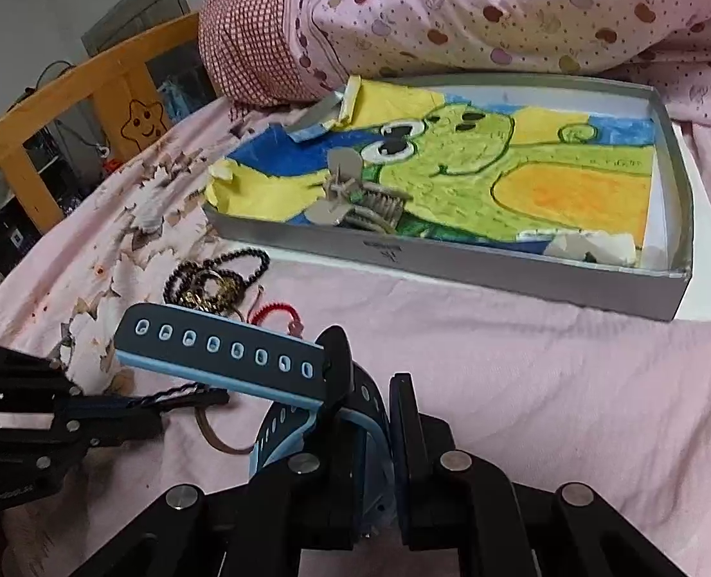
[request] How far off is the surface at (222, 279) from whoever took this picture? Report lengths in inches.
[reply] About 11.0 inches.
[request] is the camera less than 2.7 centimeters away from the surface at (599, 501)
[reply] Nope.
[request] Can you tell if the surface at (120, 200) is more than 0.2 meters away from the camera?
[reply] Yep.
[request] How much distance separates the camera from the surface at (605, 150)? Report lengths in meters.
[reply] About 0.253 meters.
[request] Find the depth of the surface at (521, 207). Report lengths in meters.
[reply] About 0.240 meters.
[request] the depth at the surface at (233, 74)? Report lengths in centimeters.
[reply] About 49.0 centimeters.
